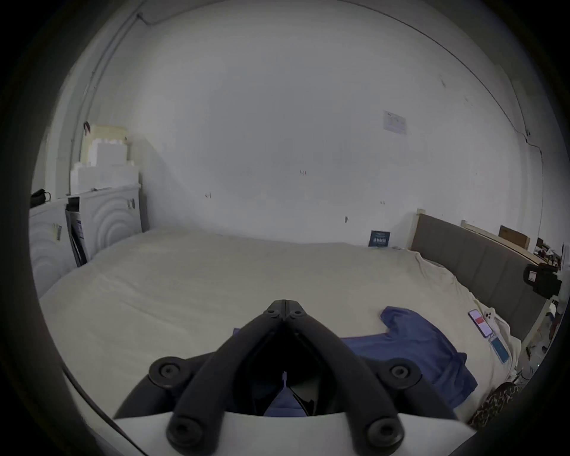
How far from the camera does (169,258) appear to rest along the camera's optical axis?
67.5cm

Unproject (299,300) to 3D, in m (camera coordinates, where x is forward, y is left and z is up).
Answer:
(0.534, -0.046, -0.245)

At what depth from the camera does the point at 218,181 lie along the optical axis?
3.515 ft

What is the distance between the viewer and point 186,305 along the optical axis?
43.0cm

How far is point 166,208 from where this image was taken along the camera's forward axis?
1121 millimetres

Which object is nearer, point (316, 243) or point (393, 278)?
point (393, 278)

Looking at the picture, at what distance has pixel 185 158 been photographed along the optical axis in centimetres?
102.4

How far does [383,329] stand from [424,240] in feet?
2.937

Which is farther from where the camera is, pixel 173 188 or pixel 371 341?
pixel 173 188

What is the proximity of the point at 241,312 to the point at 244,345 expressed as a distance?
0.456 m

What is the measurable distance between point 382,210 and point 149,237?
161.1cm

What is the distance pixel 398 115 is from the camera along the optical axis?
0.906m

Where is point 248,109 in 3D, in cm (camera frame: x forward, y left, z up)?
(93.7, 25.1, 80.9)

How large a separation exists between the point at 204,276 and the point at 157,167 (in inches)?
42.18

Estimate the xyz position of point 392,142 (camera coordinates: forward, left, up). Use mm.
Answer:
(972, -792, 634)

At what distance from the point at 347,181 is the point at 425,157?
0.775 metres

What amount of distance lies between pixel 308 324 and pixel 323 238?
3.674 ft

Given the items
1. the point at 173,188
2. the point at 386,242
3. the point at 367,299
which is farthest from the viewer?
the point at 386,242

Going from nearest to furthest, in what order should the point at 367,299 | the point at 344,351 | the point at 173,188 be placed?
the point at 344,351 → the point at 367,299 → the point at 173,188

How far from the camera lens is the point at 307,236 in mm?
1165

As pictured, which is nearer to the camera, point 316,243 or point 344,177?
point 344,177

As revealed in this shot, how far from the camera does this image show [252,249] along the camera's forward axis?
3.015 ft

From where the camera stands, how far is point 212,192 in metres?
1.091
